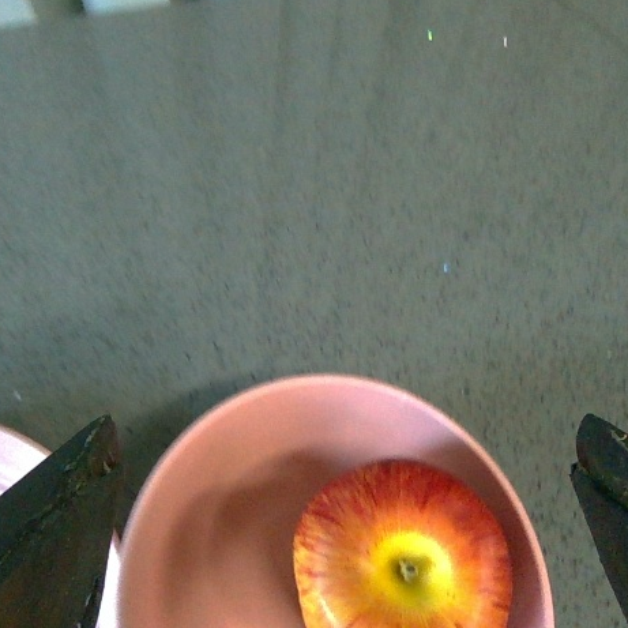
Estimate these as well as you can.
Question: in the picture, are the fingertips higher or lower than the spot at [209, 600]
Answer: In the picture, the fingertips appear higher than the spot at [209, 600].

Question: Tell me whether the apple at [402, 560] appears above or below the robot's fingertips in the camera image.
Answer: In the camera image, the apple at [402, 560] is below the robot's fingertips.

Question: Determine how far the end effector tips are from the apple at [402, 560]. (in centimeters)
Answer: About 8.2 cm from the apple at [402, 560].

